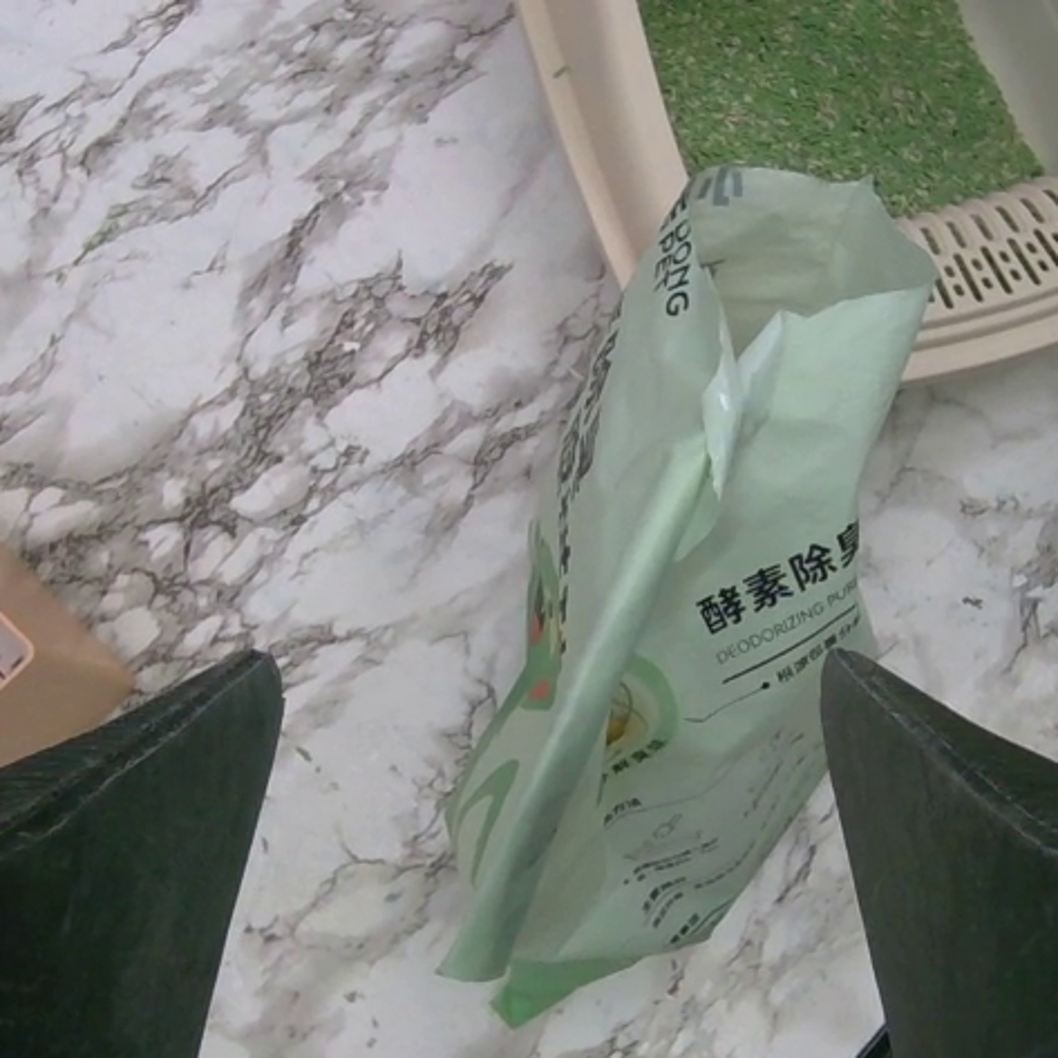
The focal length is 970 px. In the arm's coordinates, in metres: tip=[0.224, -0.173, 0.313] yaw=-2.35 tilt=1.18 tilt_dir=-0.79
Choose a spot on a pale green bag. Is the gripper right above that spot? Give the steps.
Pale green bag: pixel (643, 772)
Going straight down, the gripper lands at: (556, 732)
Gap right in the image ~ 0.023 m
Gap up in the image ~ -0.005 m
Image right, in the arm's axes = (cos(yaw), sin(yaw)) = (cos(-2.35), sin(-2.35)) = (-0.703, -0.711)
Image up, in the arm's axes = (-sin(yaw), cos(yaw)) = (0.711, -0.703)
Move = gap right * image right + gap up * image up = 0.023 * (-0.703, -0.711) + (-0.005) * (0.711, -0.703) = (-0.020, -0.013) m
Target = tip + move = (0.224, -0.173) + (-0.020, -0.013) = (0.204, -0.186) m
Distance to move = sqrt((-0.020)**2 + (-0.013)**2) = 0.024 m
Lined up (within 0.02 m)? 0.024 >= 0.02, so no
